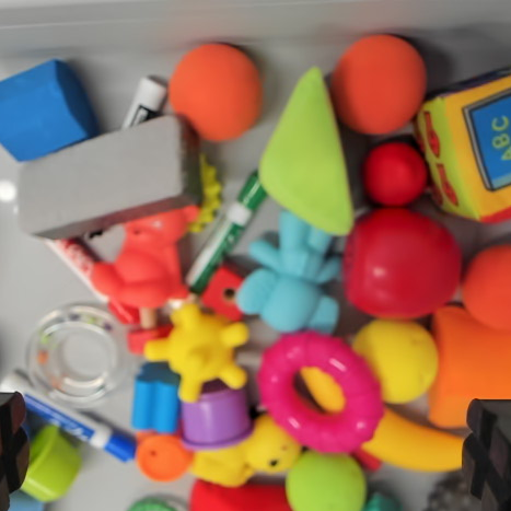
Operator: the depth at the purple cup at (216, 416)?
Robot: I'd say 40.3cm.
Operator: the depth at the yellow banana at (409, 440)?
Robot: I'd say 43.1cm.
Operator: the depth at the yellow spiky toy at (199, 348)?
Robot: I'd say 38.7cm.
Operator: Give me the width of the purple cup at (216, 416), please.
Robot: 5.0cm, roughly.
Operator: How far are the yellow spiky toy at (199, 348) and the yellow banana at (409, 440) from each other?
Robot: Straight line: 18.2cm.
